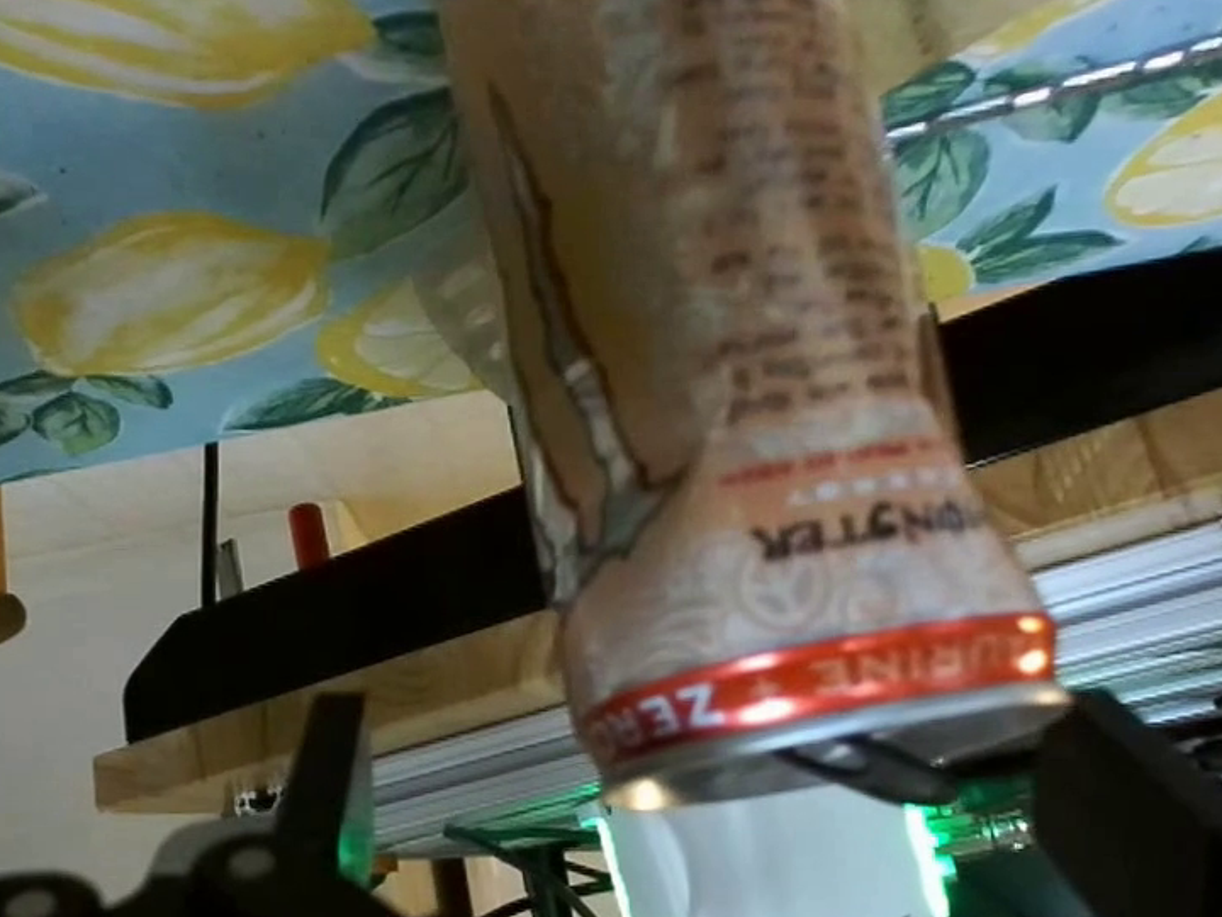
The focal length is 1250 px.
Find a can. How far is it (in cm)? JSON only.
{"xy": [801, 634], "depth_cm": 12.2}
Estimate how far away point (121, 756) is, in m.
0.640
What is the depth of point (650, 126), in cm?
14.2
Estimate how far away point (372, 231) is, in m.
0.296
